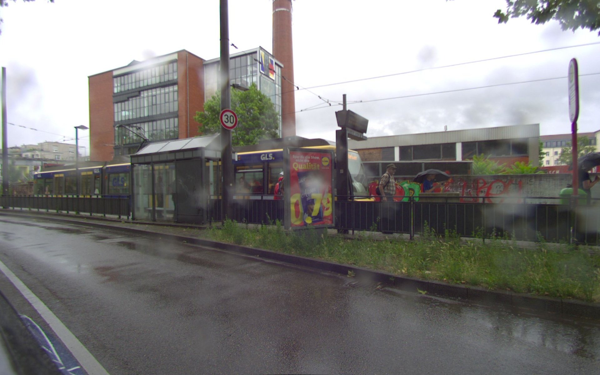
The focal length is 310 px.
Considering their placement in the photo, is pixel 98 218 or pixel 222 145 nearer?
pixel 222 145

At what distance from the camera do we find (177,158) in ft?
36.7

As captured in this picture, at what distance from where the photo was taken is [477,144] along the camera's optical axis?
2070 centimetres

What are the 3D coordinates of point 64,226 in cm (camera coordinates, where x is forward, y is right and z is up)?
(1383, -1023, -174)

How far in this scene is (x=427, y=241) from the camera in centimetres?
680

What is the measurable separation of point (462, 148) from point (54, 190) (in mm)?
29174

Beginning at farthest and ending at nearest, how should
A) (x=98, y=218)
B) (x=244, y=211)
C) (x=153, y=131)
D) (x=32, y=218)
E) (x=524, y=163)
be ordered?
(x=153, y=131)
(x=32, y=218)
(x=524, y=163)
(x=98, y=218)
(x=244, y=211)

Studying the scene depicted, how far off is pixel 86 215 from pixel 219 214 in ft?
31.0

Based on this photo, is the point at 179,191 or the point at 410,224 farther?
the point at 179,191

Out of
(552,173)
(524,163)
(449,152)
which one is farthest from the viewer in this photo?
(449,152)

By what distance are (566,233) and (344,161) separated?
15.2 ft

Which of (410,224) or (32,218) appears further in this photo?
(32,218)

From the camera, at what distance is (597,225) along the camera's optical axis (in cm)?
566

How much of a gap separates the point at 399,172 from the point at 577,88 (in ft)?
36.1

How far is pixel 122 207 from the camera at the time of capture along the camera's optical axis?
1311 cm

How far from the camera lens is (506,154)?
77.0 feet

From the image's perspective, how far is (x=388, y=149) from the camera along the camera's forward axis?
914 inches

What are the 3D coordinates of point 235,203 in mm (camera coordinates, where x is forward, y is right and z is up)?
(9698, -1861, -517)

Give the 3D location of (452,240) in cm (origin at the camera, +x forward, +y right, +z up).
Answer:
(620, 313, -104)

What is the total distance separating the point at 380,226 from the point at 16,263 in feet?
26.2

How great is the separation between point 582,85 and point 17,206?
1114 inches

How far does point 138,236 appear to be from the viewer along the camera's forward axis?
420 inches

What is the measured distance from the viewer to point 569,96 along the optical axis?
581 cm
